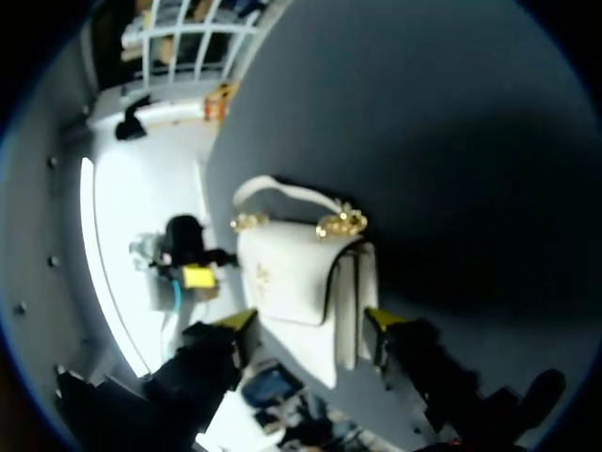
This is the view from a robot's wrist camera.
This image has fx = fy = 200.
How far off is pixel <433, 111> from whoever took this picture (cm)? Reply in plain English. Looking through the camera, pixel <433, 111> is about 8.4 cm away.
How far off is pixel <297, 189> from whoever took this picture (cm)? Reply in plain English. Looking through the camera, pixel <297, 189> is about 20.3 cm away.
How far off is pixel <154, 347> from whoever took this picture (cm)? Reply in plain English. Looking through the camera, pixel <154, 347> is about 164.4 cm away.
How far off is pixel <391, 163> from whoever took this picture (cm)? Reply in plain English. Looking through the camera, pixel <391, 163> is about 11.8 cm away.
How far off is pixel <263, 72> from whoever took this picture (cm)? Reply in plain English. Looking through the camera, pixel <263, 72> is about 22.1 cm away.
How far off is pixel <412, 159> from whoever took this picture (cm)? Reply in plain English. Looking through the camera, pixel <412, 159> is about 10.5 cm away.
